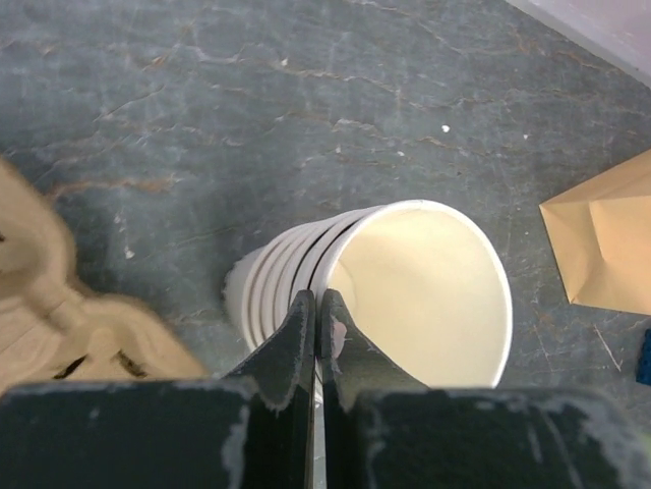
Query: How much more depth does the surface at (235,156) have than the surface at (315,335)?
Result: 218 mm
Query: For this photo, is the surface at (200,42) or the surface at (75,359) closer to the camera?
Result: the surface at (75,359)
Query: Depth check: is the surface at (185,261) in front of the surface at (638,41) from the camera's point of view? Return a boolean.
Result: true
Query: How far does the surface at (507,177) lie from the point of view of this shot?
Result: 430 mm
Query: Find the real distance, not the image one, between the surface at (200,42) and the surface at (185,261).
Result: 161 mm
